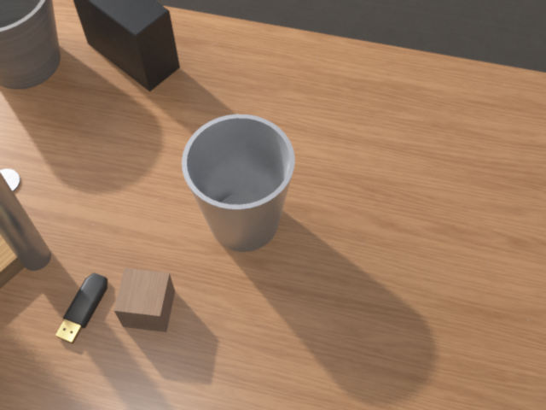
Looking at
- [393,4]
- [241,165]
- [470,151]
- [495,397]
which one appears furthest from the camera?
[393,4]

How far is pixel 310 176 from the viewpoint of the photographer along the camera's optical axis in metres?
0.532

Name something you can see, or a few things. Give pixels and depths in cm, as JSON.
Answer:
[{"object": "cube", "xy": [145, 300], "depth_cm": 45.5}, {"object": "cup", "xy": [240, 177], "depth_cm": 50.8}]

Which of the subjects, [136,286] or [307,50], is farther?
[307,50]

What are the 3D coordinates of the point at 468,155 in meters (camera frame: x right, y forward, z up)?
(0.144, 0.539, 0.036)

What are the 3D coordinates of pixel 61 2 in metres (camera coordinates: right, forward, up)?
(-0.179, 0.621, 0.171)

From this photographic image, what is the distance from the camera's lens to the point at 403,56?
586 mm

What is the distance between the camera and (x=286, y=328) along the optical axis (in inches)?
18.70

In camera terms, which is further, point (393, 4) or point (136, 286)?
point (393, 4)

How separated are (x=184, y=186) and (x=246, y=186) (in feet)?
0.154

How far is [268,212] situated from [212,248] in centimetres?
7.3

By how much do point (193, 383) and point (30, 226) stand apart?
143mm

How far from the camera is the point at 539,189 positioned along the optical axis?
1.719 feet

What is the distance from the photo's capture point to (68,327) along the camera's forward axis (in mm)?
471

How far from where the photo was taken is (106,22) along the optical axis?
1.765ft

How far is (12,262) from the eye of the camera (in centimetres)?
48.4

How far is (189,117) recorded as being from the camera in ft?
1.836

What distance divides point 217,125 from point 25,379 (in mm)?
201
